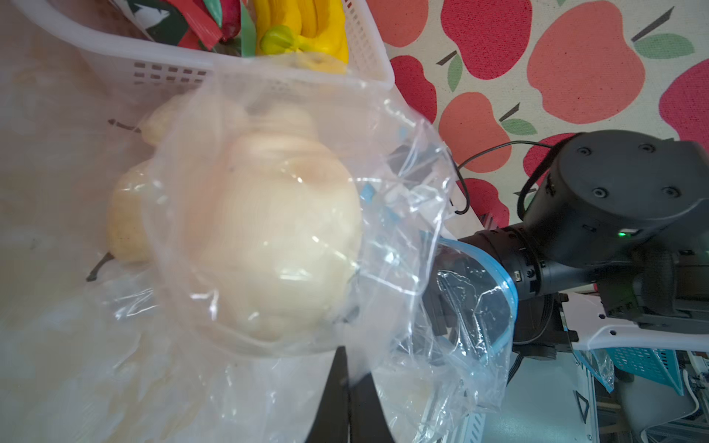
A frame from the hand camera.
**Question:** the camera and point column 519, row 413 less than 0.22 m apart?
**Answer:** no

**Question:** Of point column 632, row 100 and point column 602, row 339, which sits deeper in the scene?
**Answer:** point column 632, row 100

**Question:** Out of point column 538, row 45 and point column 65, row 122, which is closer in?
**Answer:** point column 65, row 122

**Question:** From the camera, how far is point column 163, row 394?
**Answer:** 0.194 m

**Question:** Report the point-to-point distance between point column 65, row 122 and point column 595, row 111.
**Answer:** 0.744 m

